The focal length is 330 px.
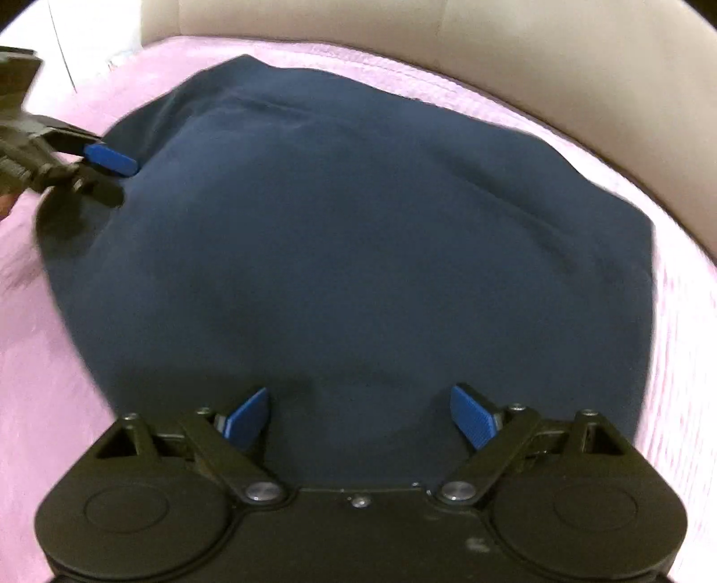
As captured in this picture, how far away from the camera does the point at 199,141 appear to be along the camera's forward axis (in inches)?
9.15

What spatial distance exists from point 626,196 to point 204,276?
44.8cm

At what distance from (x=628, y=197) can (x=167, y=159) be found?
0.50 meters

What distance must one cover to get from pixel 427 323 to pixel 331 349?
2.10 inches

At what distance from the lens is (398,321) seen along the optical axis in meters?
0.18

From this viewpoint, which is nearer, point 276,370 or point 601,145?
point 276,370

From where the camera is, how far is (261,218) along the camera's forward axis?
20.1 centimetres

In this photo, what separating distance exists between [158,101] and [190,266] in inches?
9.03

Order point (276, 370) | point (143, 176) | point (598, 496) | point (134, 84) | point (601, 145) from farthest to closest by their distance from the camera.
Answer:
point (134, 84), point (601, 145), point (143, 176), point (276, 370), point (598, 496)

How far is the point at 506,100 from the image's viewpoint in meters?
0.37

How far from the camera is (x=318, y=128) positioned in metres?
0.23

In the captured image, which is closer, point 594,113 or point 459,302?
point 459,302

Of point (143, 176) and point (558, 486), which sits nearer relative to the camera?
point (558, 486)

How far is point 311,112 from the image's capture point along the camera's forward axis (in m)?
0.24

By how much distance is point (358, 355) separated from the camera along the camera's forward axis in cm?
16.7

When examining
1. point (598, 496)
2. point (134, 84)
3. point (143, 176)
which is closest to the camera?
point (598, 496)

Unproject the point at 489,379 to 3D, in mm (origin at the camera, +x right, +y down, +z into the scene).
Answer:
(67, 37, 165)

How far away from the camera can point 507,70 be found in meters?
0.33

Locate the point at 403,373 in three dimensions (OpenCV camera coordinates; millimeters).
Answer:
(19, 32, 162)

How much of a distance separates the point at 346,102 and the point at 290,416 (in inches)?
10.04

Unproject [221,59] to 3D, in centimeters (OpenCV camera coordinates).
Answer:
(-28.0, -48.9, 46.4)

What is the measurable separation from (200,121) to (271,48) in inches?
16.27

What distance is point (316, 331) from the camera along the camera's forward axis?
0.566 ft
